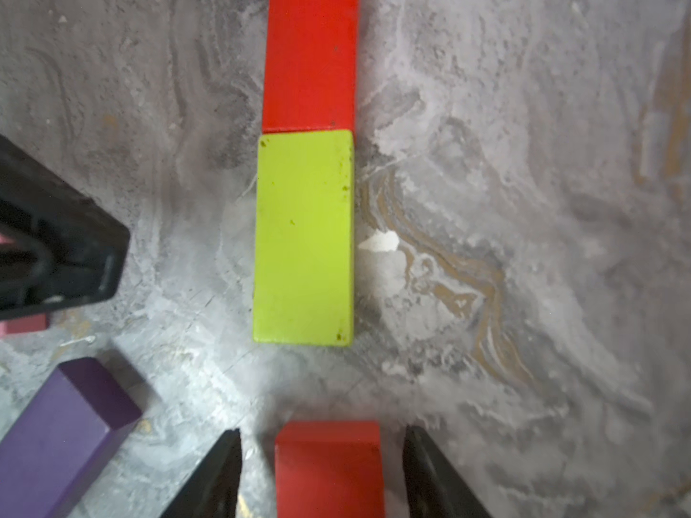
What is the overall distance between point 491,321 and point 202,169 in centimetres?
11.1

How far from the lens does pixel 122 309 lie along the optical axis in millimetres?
114

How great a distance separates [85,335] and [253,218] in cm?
7.6

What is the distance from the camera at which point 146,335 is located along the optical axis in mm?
112

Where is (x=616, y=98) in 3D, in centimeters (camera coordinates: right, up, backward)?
(8.4, 4.7, -10.6)

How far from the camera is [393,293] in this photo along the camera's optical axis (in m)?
0.106

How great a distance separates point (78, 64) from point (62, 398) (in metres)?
0.122

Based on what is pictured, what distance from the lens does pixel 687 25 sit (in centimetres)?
10.6

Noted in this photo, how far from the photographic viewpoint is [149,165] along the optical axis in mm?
119

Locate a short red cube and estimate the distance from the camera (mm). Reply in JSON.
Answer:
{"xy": [329, 483], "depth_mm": 86}

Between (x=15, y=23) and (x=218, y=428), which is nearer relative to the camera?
(x=218, y=428)

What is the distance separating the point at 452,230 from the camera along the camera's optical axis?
4.19 inches

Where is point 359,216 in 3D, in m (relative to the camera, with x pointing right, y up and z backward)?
(0.004, 0.014, -0.110)

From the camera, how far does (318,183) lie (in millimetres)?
97

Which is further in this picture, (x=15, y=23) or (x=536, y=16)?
(x=15, y=23)

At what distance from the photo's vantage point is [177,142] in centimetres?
11.9

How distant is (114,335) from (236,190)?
2.66 inches
